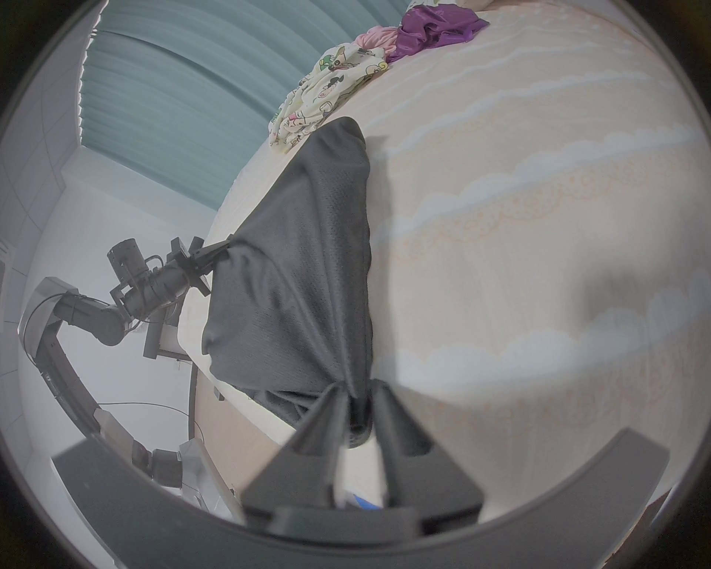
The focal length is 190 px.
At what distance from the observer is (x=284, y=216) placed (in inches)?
5.64

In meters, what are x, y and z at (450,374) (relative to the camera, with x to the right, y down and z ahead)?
(0.037, 0.034, 0.064)

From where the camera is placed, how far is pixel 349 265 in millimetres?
92

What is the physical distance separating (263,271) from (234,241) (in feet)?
0.405

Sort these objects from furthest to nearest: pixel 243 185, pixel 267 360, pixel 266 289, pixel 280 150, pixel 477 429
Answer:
pixel 243 185
pixel 280 150
pixel 266 289
pixel 267 360
pixel 477 429

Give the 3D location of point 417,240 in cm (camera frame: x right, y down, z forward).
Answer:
(3.2, -2.2, 9.2)

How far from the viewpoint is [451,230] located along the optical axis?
8.1 centimetres

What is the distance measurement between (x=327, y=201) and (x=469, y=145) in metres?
0.091

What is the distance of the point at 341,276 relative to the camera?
3.53 inches

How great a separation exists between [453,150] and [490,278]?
8.4 cm

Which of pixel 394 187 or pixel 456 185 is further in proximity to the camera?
pixel 394 187

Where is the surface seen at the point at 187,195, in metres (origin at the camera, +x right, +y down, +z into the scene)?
(-2.240, -1.206, 1.906)

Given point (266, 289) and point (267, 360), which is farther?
point (266, 289)

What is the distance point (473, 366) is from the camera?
60 millimetres

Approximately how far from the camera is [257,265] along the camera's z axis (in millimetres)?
162

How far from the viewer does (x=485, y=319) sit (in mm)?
62

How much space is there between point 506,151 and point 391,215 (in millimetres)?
75

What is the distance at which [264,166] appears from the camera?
1.707 ft

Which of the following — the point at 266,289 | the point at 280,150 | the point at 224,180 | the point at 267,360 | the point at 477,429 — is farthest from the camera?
the point at 224,180

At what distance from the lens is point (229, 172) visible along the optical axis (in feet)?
5.540

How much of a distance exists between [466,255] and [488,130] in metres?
0.086

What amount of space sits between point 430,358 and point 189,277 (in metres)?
0.356

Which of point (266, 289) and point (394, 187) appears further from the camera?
point (266, 289)
